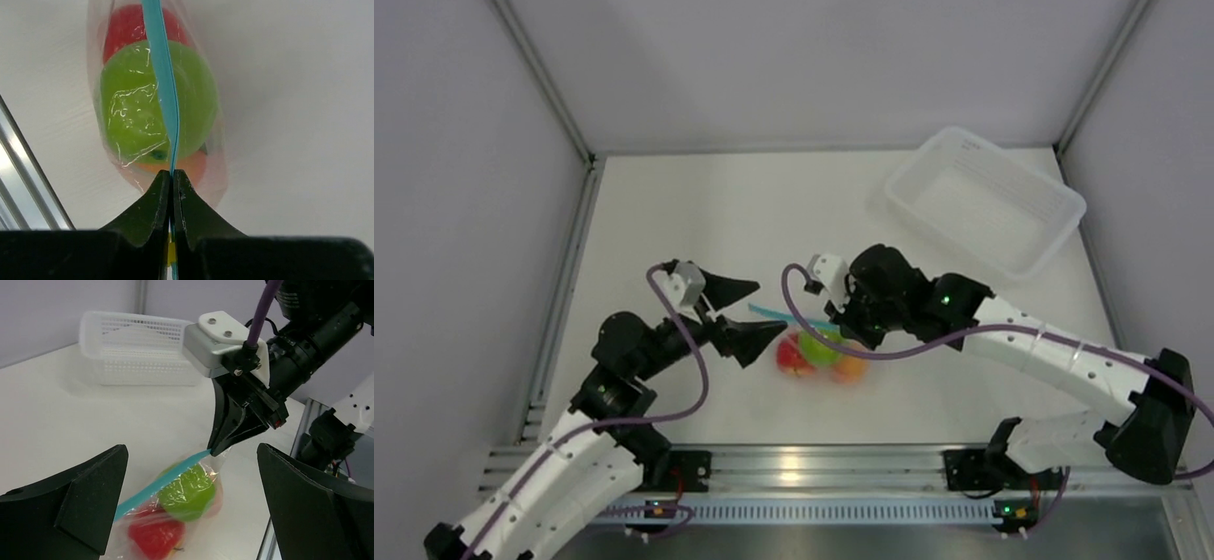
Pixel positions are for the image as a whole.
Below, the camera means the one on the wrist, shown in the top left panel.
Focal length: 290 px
In this image, the depth of the spot at (x=104, y=1) is roughly 282 mm.
Measured from the camera, the farther of the spot at (x=269, y=64) and the green fruit near (x=154, y=104) is the spot at (x=269, y=64).
The spot at (x=249, y=12) sits 292 mm from the camera.
